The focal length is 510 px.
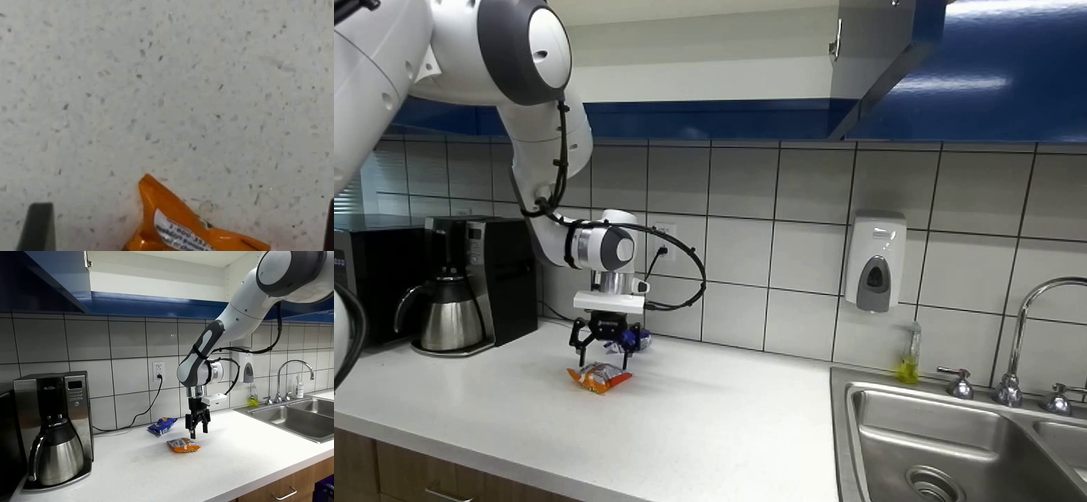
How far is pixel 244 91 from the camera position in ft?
0.776

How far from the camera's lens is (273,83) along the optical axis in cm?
23.9

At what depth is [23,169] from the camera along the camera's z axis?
0.715 feet

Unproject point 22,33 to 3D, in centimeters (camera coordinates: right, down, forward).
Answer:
(-6.1, -3.9, 21.0)

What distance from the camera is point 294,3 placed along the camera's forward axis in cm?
23.6

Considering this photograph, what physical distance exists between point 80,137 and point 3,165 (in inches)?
1.43

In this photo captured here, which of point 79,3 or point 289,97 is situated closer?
point 79,3

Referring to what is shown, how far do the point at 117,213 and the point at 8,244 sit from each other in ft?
0.172

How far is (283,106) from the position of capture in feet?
0.794

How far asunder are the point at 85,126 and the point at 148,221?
1.97 inches

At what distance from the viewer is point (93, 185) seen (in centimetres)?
22.7

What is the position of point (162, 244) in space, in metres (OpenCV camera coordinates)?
(-0.002, 0.050, 0.209)

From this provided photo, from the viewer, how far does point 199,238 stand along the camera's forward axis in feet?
0.679

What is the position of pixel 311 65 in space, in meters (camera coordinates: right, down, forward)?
(0.064, -0.026, 0.242)

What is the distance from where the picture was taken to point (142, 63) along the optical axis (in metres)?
0.224

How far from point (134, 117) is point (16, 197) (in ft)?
0.210

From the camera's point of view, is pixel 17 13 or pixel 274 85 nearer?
pixel 17 13

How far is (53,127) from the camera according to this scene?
0.219 meters

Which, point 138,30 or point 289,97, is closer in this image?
point 138,30

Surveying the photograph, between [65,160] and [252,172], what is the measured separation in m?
0.087
